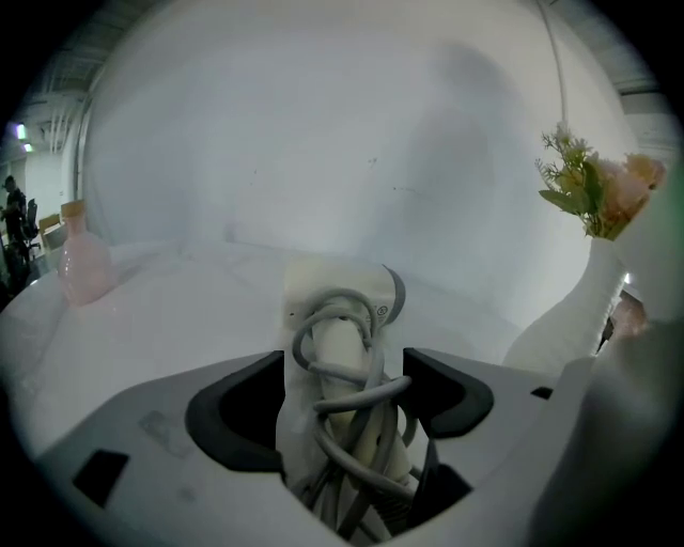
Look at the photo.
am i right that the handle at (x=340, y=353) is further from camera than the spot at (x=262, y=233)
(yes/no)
No

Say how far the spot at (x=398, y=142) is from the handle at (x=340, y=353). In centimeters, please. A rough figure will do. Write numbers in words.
Thirty-five centimetres

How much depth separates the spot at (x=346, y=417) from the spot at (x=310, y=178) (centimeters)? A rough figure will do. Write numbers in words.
Twenty-two centimetres

